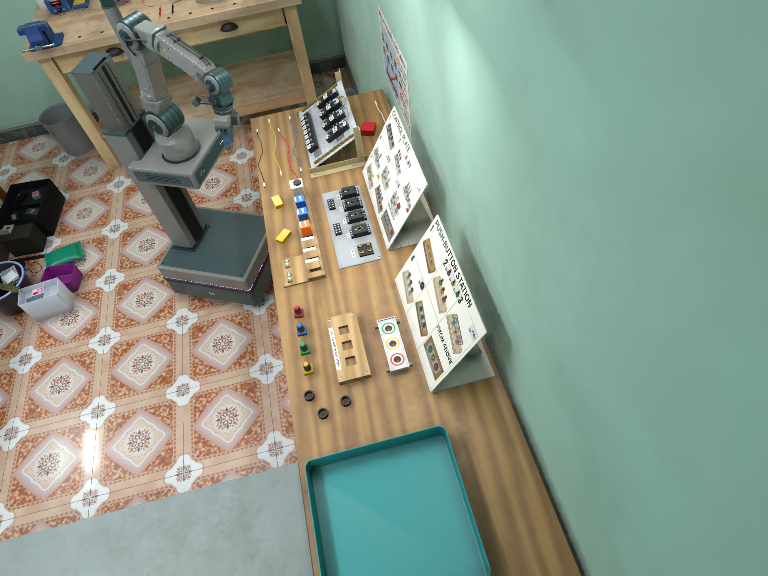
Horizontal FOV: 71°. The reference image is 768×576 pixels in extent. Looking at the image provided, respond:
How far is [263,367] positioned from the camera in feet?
8.366

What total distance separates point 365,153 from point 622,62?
1611mm

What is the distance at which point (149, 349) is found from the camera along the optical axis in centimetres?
267.3

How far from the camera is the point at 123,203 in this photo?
10.911 ft

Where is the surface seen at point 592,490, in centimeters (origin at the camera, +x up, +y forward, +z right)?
(-40.1, 106.2, 41.3)

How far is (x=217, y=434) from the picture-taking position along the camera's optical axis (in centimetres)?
237.4

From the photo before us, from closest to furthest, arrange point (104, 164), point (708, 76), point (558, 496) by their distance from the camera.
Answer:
point (708, 76) < point (558, 496) < point (104, 164)

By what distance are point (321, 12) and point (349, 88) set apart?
514 millimetres

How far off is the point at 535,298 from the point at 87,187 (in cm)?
329.2

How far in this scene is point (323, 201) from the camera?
2.020 metres

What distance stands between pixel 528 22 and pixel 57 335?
281.1 centimetres

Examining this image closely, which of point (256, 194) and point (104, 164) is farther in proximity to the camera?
point (104, 164)

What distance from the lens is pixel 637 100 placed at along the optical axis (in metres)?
0.608

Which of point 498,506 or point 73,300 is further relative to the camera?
point 73,300

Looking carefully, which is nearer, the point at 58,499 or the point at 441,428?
the point at 441,428

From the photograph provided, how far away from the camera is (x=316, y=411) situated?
153.2 cm

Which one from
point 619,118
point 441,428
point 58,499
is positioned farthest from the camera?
point 58,499

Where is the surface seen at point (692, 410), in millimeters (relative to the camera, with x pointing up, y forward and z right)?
(-149, 652, 375)

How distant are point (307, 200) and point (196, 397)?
1.129 m

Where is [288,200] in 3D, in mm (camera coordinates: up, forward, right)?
(335, 2049, -365)

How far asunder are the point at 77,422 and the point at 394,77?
6.849ft

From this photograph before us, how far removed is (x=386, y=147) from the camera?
1.922 meters

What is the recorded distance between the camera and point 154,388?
254.0 centimetres
